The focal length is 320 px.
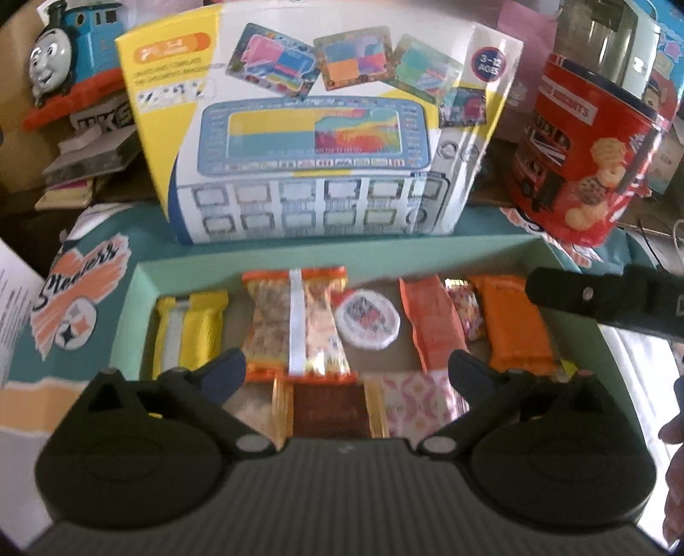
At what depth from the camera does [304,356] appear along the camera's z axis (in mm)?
203

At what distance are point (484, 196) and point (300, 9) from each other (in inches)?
12.73

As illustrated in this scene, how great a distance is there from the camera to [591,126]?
23.9 centimetres

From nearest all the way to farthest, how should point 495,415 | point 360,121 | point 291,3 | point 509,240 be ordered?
1. point 495,415
2. point 291,3
3. point 360,121
4. point 509,240

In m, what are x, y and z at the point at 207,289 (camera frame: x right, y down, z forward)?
(-0.115, 0.013, 0.250)

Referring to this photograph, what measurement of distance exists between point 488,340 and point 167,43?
338 millimetres

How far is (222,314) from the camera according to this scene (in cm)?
25.2

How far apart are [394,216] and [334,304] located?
13.1cm

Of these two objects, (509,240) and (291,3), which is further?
(509,240)

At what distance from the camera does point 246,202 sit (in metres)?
0.279

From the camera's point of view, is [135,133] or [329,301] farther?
[135,133]

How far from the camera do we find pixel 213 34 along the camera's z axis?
0.154 metres

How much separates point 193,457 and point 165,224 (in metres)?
0.343

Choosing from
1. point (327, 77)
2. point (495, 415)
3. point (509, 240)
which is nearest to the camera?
point (495, 415)

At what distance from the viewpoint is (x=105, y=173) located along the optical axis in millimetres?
336

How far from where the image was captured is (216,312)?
0.241 m

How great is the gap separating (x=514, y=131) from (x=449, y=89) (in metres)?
0.386

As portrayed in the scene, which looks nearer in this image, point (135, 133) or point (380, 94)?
point (380, 94)

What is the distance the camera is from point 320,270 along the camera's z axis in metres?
0.252

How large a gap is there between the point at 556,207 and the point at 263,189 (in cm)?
33.9

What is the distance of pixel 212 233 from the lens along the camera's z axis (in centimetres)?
30.3

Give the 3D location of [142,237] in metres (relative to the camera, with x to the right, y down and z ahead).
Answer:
(-0.233, -0.042, 0.312)

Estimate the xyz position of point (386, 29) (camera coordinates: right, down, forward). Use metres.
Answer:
(0.028, -0.167, 0.169)
